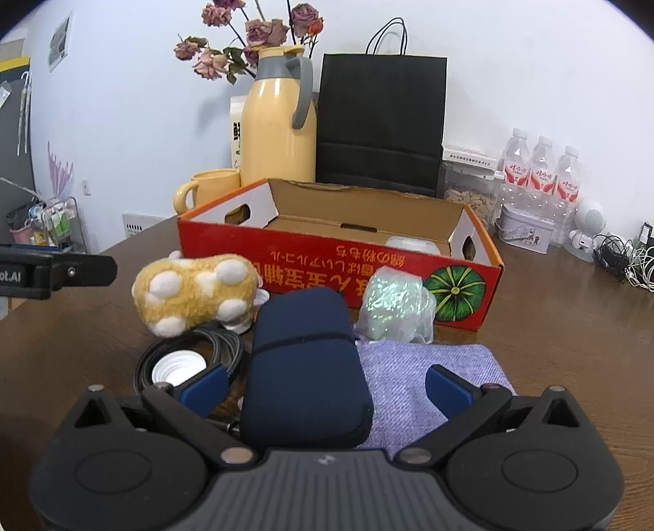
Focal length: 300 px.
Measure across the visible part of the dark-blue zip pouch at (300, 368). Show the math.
Actual size: about 7.0 cm
Endpoints: (247, 369), (362, 367)
Apparent size = sqrt((362 - 247)^2 + (369 - 367)^2) = 115 px
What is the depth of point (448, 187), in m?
0.514
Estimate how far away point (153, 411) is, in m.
0.072
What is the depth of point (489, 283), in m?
0.237
